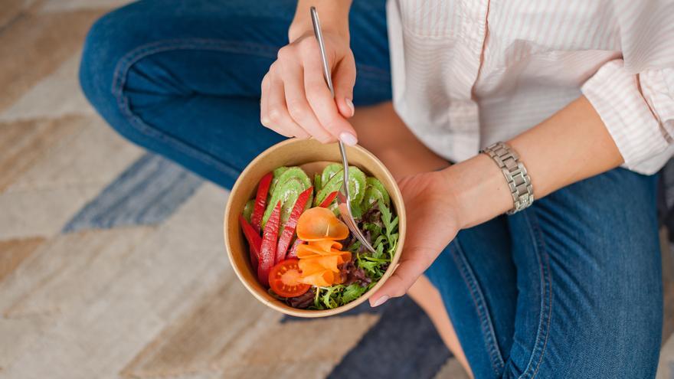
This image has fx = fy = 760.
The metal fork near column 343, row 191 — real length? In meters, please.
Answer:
I'd say 0.195 m.
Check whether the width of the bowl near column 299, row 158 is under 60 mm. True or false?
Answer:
false
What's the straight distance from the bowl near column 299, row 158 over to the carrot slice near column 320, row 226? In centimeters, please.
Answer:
Around 7.4 cm.
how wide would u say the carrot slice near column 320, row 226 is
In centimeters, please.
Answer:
I'd say 2.5 cm.
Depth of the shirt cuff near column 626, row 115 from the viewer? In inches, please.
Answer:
Maybe 25.9 in.
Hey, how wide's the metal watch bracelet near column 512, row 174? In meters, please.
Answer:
It's about 0.020 m across.
